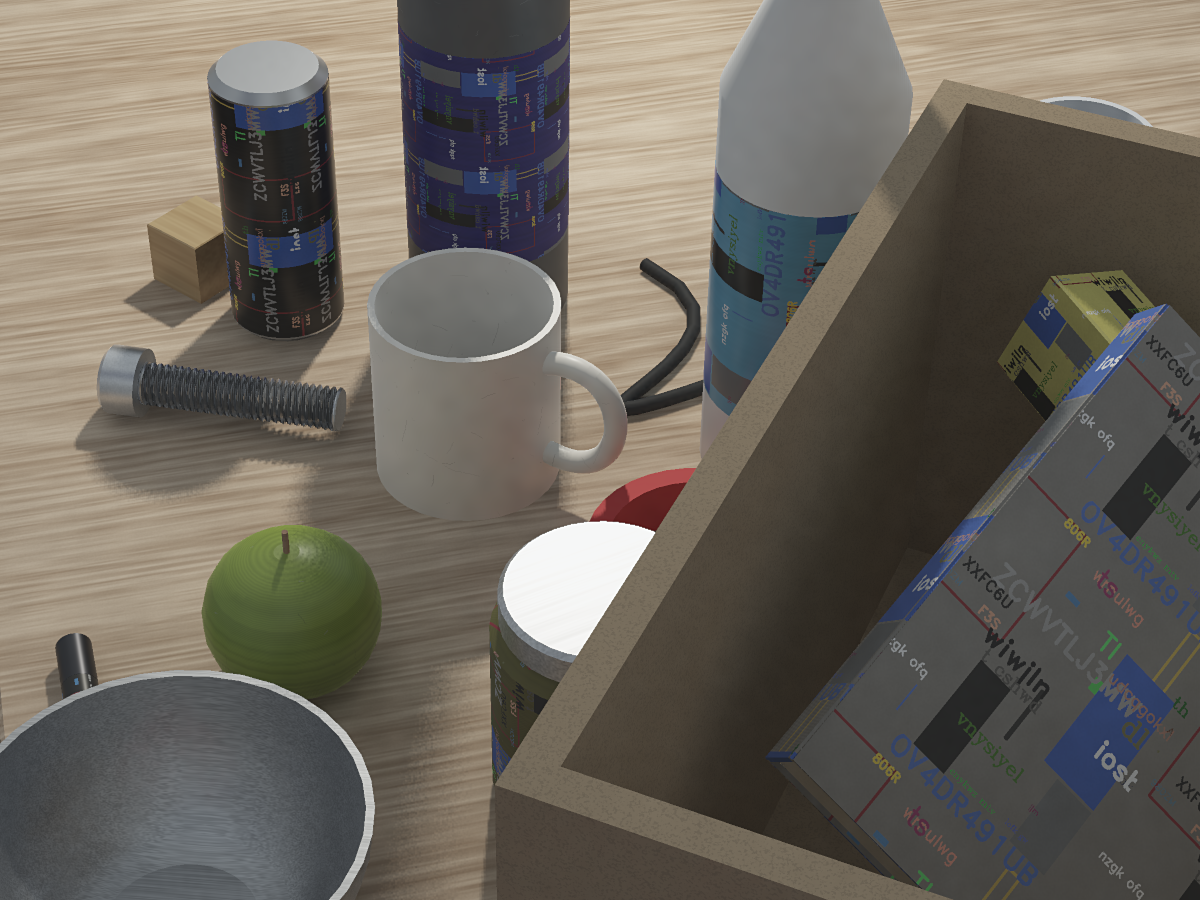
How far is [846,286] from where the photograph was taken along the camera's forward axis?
759 mm

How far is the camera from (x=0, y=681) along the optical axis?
3.025 ft

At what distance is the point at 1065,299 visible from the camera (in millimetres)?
823

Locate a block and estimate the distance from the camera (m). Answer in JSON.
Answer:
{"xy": [190, 249], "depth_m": 1.098}

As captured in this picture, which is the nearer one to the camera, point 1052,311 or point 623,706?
point 623,706

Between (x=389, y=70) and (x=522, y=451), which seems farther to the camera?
(x=389, y=70)

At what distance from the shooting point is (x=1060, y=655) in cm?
73.7

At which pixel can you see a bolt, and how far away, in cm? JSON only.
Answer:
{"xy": [211, 392], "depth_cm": 103.1}

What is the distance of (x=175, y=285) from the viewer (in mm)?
1121

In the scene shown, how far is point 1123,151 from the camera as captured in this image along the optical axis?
2.732 feet

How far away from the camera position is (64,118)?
124.2 centimetres

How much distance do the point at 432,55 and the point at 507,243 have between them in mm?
100

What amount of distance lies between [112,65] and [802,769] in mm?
734

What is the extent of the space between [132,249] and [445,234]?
0.590ft

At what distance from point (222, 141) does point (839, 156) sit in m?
0.292

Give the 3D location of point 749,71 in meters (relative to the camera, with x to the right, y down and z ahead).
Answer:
(0.057, -0.145, 0.898)

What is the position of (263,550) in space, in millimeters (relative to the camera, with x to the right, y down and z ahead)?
(-128, 38, 890)

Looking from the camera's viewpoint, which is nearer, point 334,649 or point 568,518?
point 334,649

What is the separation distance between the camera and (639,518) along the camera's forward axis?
985 millimetres
